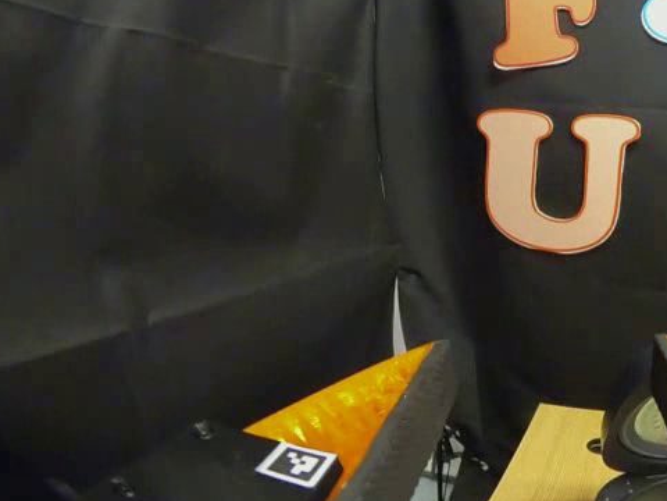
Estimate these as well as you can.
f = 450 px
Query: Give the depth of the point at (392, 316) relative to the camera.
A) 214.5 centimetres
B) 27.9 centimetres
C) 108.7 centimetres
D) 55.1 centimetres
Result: C)
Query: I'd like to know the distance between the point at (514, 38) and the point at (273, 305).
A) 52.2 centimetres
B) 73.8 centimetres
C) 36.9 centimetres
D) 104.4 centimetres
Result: B)
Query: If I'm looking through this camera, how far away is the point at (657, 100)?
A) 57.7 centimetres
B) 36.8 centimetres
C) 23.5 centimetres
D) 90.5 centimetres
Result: A)
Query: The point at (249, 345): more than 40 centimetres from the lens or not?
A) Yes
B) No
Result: A)
